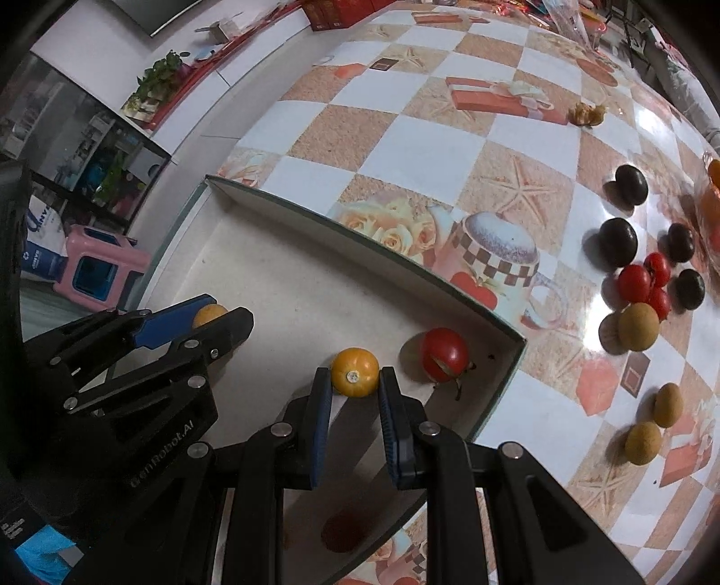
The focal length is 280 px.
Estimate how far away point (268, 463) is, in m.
0.063
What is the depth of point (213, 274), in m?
0.176
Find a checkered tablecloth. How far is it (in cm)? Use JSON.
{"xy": [405, 135], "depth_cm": 16.1}
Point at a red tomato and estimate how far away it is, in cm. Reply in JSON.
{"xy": [444, 354], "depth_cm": 10.7}
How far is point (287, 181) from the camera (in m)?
0.179
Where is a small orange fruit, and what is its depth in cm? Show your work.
Position in the image: (354, 371)
Opposite edges: (354, 347), (354, 397)
Size in pixels = 397 - 347 = 50 px
True size ~ 2.2 cm
Depth = focal length * true size / size in pixels = 280 * 2.2 / 50 = 12.3 cm
